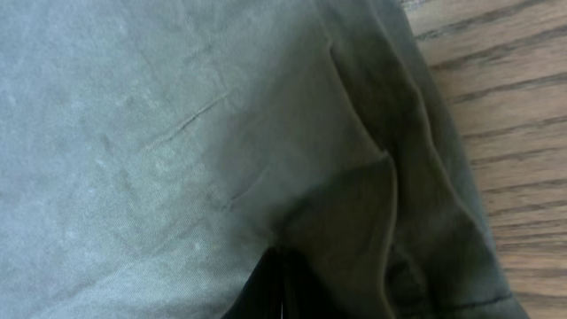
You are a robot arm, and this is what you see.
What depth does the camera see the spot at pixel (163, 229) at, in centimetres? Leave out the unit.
10.5
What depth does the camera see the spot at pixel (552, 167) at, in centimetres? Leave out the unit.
7.4
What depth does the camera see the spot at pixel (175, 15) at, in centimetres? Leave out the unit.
8.3
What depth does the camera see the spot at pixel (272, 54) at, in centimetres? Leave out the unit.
8.1
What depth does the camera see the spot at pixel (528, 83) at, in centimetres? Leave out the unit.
7.1
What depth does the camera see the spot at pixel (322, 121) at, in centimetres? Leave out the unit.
8.2
